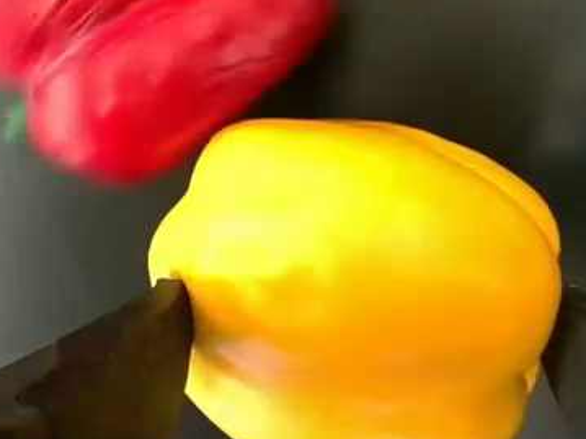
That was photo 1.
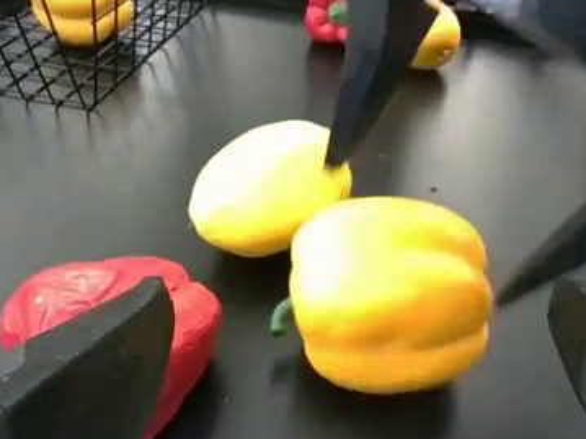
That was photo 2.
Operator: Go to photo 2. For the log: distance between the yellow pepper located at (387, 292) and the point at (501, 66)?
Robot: 34.7 cm
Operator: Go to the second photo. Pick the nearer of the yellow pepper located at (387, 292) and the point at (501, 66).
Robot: the yellow pepper located at (387, 292)
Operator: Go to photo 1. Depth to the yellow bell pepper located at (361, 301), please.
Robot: 8.5 cm
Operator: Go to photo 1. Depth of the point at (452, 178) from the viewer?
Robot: 8.7 cm
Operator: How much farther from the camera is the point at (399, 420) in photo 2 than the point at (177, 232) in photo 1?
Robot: 10.4 cm
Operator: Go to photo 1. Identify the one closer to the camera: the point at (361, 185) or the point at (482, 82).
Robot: the point at (361, 185)
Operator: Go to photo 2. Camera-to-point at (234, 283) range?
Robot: 26.1 cm
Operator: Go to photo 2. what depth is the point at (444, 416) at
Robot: 20.9 cm
